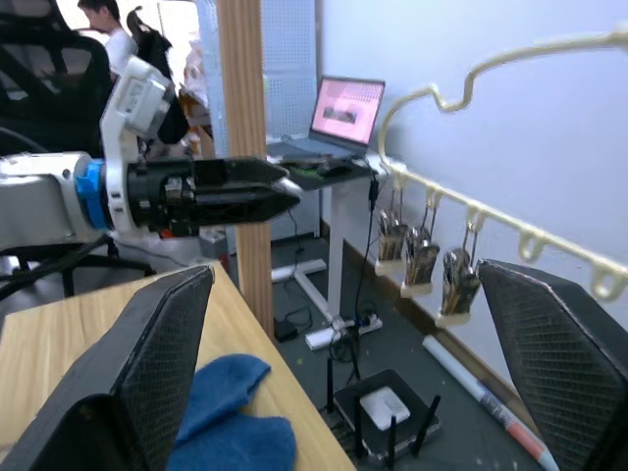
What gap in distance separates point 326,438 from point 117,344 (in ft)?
1.208

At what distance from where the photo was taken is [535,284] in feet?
0.264

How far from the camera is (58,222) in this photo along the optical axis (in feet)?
0.787

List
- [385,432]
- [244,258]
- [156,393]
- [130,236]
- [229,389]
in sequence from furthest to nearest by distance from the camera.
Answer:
[385,432]
[244,258]
[229,389]
[130,236]
[156,393]

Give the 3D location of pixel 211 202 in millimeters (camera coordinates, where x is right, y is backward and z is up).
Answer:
(-67, -249, 19)

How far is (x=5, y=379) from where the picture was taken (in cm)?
43.9

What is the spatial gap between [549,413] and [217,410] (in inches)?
14.44

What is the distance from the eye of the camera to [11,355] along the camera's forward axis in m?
0.470

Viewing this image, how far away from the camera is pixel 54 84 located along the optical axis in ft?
4.115

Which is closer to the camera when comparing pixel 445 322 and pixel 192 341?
pixel 192 341

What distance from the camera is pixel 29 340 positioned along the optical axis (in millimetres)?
495

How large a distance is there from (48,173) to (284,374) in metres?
0.315

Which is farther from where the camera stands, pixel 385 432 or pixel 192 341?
pixel 385 432

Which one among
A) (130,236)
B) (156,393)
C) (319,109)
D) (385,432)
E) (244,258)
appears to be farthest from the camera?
(319,109)

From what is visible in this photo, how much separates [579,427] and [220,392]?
15.37 inches

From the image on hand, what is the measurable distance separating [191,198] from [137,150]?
0.053 m

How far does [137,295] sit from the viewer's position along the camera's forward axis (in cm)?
8.0

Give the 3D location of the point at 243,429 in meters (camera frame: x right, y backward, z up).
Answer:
(-0.070, -0.377, -0.195)

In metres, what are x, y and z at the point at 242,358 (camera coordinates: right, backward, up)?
(-0.084, -0.449, -0.148)

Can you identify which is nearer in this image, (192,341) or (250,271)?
(192,341)

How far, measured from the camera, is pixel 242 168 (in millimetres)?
265

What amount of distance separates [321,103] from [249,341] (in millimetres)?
1269

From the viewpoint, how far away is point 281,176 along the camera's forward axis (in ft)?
0.899
